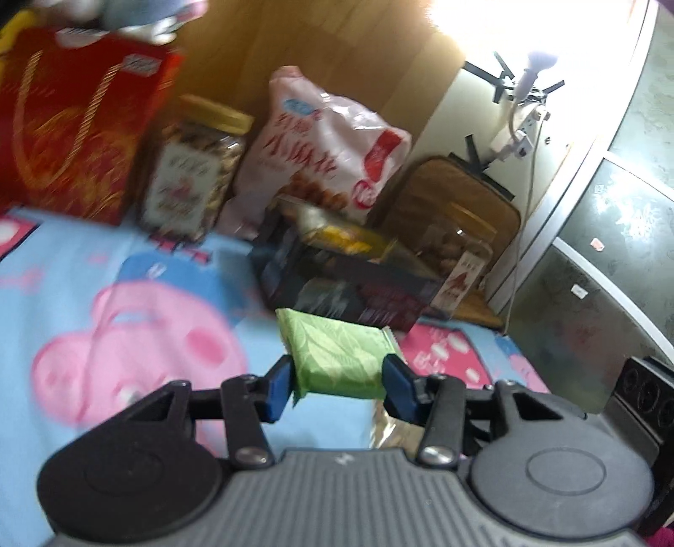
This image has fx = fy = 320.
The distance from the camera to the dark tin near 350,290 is 31 centimeters.
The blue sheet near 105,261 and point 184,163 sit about 12 centimeters from each other.
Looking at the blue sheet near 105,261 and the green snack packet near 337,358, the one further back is the blue sheet.
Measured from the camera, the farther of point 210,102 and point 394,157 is point 394,157.
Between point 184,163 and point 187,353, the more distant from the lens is point 184,163.
